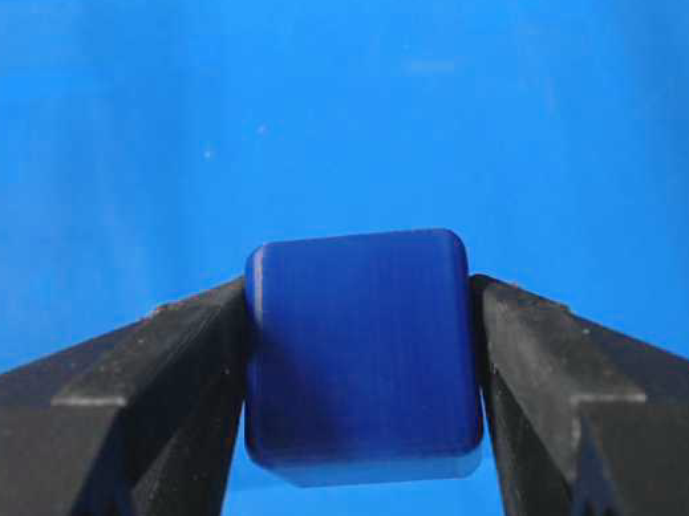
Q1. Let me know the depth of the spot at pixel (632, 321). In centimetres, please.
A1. 44.5

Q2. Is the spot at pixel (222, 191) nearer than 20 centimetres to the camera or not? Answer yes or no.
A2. no

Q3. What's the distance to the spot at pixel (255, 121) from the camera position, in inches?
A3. 18.8

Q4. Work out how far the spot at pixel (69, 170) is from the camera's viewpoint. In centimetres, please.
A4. 46.3

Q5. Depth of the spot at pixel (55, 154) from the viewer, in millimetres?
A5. 466

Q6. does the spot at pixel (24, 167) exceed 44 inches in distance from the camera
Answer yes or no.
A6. no

